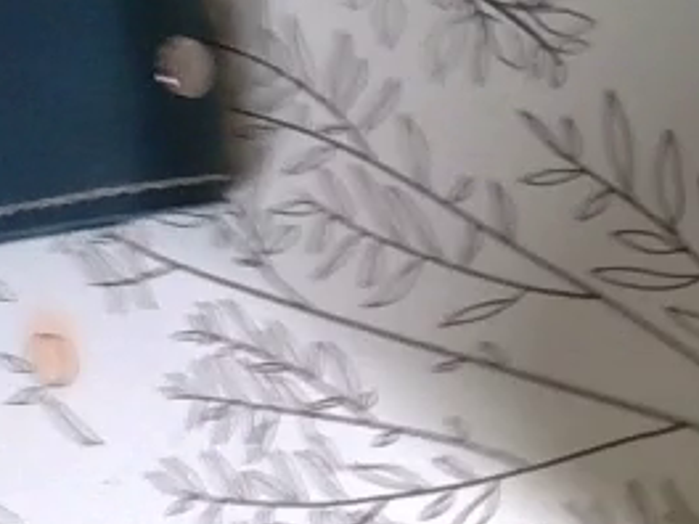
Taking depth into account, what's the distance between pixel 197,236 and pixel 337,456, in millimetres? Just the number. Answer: 32
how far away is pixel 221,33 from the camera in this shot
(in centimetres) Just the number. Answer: 12.3
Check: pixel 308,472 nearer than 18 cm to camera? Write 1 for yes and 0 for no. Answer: 1
